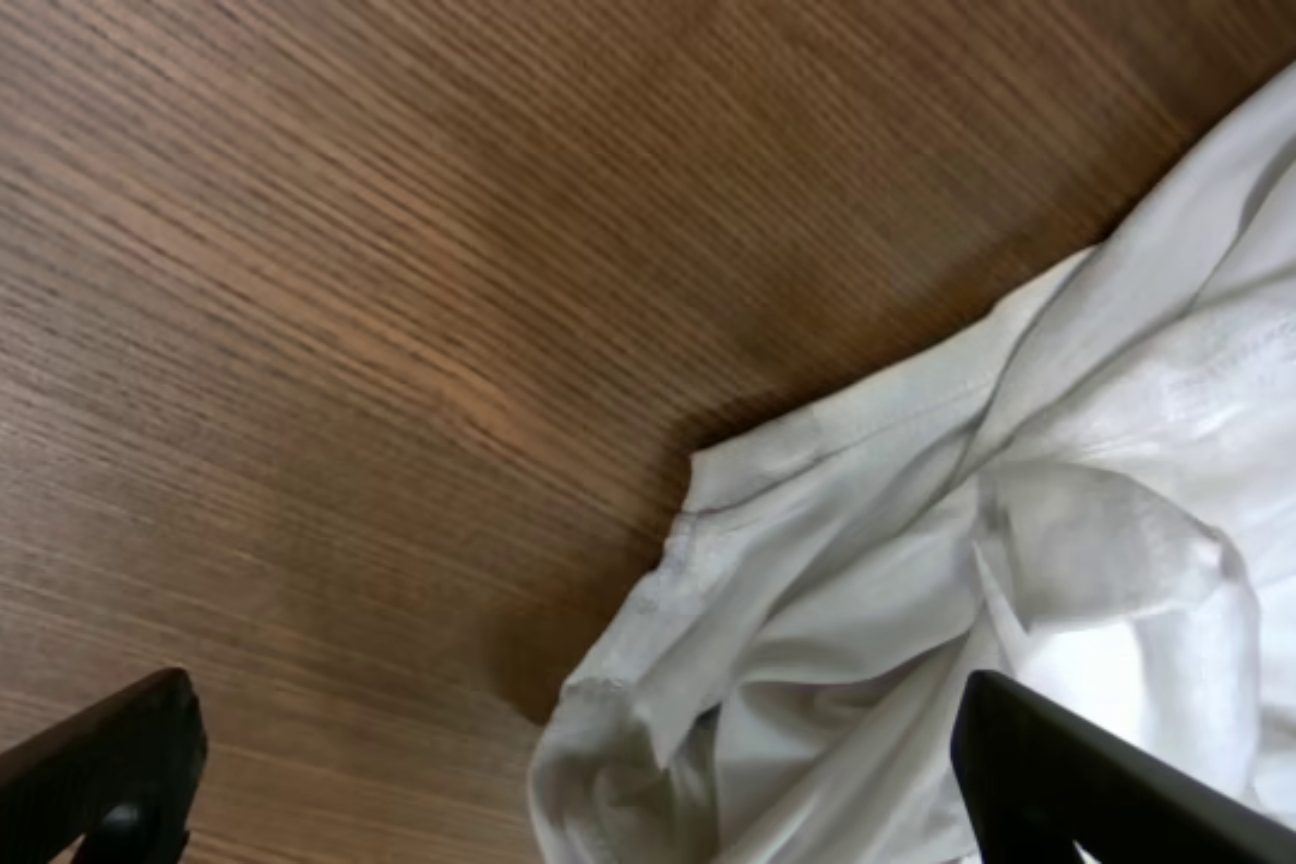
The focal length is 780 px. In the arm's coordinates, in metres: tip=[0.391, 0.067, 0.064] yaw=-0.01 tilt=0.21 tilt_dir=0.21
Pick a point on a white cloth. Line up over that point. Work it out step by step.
White cloth: pixel (1050, 512)
Going straight down, the gripper lands at: (506, 451)
Offset right in the image ≈ 0.113 m
Offset up in the image ≈ -0.012 m
Image right, in the arm's axes = (cos(yaw), sin(yaw)) = (cos(-0.01), sin(-0.01)) = (1.000, -0.010)
Image up, in the arm's axes = (-sin(yaw), cos(yaw)) = (0.010, 1.000)
Move = offset right * image right + offset up * image up = 0.113 * (1.000, -0.010) + (-0.012) * (0.010, 1.000) = (0.113, -0.013) m
Goal = tip + move = (0.391, 0.067) + (0.113, -0.013) = (0.504, 0.054) m
Length of the move = sqrt(0.113^2 + (-0.013)^2) = 0.114 m
Lined up before the move (within 0.02 m)? 0.114 >= 0.02, so no
